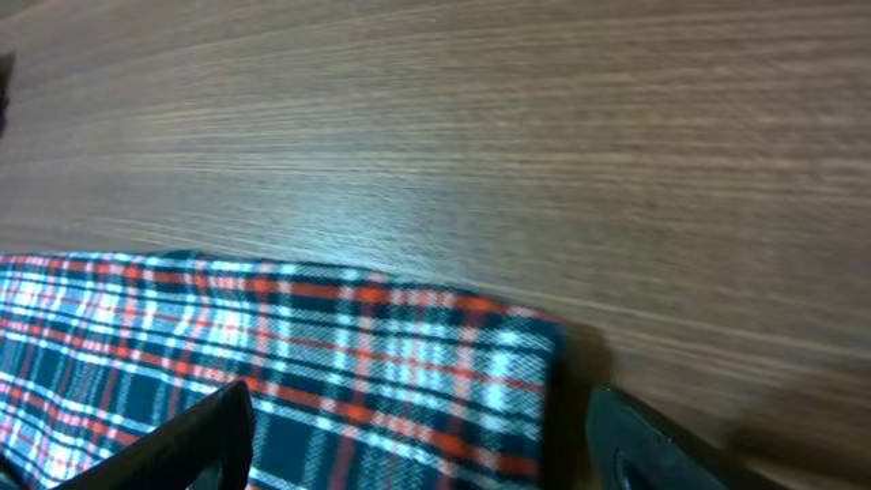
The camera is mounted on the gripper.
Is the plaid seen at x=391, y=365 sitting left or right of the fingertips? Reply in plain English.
Left, no doubt.

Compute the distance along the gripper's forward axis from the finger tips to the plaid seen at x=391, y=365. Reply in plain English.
Around 0.038 metres to go.

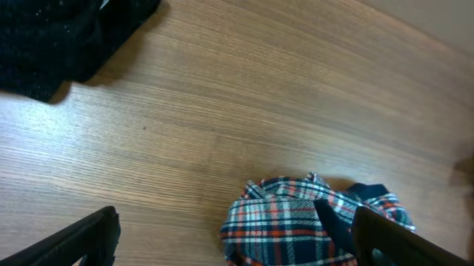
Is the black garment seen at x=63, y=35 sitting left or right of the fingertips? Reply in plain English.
Left, no doubt.

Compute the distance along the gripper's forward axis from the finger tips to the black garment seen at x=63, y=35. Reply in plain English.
Around 0.149 metres to go.

